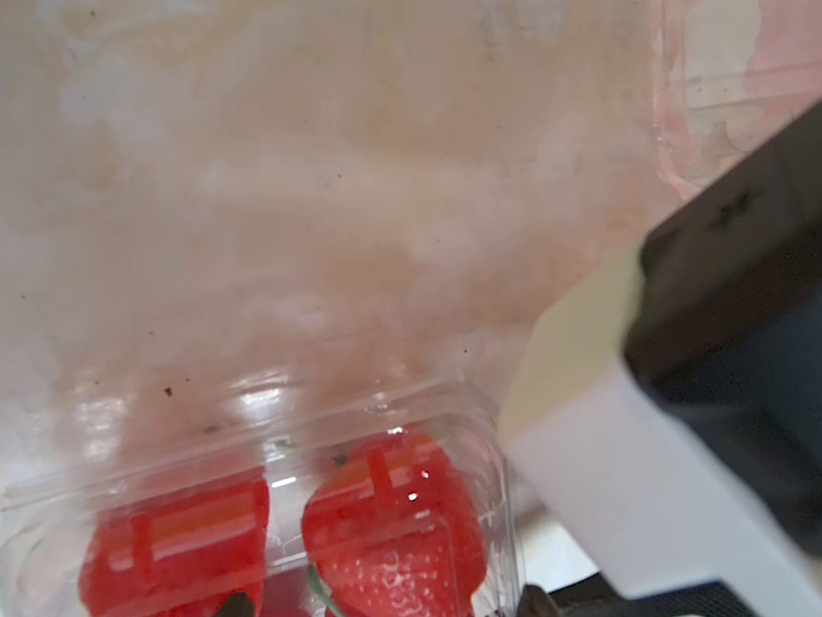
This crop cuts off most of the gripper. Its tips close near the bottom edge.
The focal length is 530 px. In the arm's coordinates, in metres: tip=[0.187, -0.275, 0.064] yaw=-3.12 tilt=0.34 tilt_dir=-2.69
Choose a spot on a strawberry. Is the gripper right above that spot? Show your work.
Strawberry: pixel (167, 588)
Spot straight below the gripper: (319, 451)
Error right in the picture ≈ -0.037 m
Error up in the picture ≈ -0.003 m
Picture right, in the arm's axes = (cos(yaw), sin(yaw)) = (cos(-3.12), sin(-3.12)) = (-1.000, -0.022)
Picture up, in the arm's axes = (-sin(yaw), cos(yaw)) = (0.022, -1.000)
Move = error right * picture right + error up * picture up = -0.037 * (-1.000, -0.022) + (-0.003) * (0.022, -1.000) = (0.037, 0.004) m
New position = tip + move = (0.187, -0.275) + (0.037, 0.004) = (0.224, -0.271) m
Distance to move = sqrt(0.037^2 + 0.004^2) = 0.037 m
Lined up (within 0.02 m)? 0.037 >= 0.02, so no
